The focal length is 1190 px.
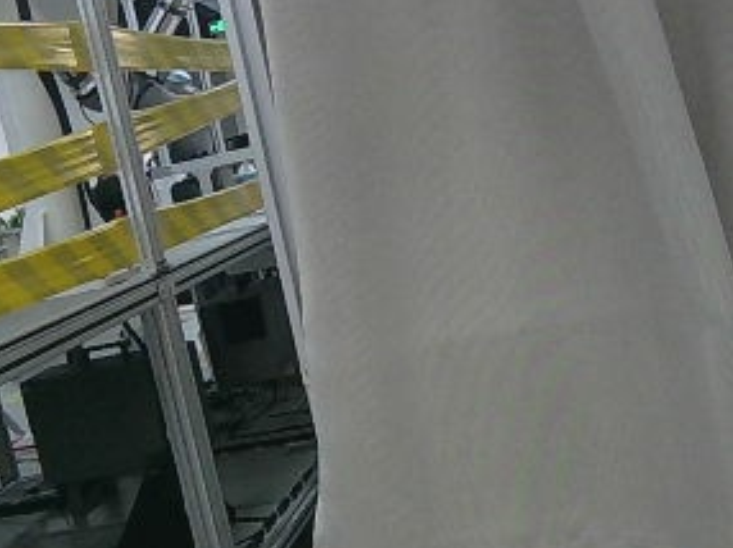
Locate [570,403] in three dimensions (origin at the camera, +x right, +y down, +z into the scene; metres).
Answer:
(0.162, 0.103, 0.952)

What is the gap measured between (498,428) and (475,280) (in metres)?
0.122

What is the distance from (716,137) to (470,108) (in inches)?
7.50

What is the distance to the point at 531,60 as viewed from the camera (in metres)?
0.931

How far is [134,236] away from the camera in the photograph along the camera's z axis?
87.61 inches

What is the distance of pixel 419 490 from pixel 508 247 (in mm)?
217

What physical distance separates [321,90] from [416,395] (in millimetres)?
262

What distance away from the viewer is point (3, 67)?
189.4 centimetres

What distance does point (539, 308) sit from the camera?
950mm

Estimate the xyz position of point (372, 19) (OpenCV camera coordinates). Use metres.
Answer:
(0.005, -0.207, 0.962)

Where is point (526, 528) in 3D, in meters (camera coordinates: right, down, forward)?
(0.130, 0.208, 0.972)

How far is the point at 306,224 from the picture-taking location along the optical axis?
97.1 cm

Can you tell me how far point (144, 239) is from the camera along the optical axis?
2227 mm

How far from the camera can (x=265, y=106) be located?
1007 mm

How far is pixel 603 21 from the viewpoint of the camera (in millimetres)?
878

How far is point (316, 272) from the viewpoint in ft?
3.203

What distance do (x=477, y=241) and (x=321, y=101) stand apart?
0.170 m

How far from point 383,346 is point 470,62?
0.795ft
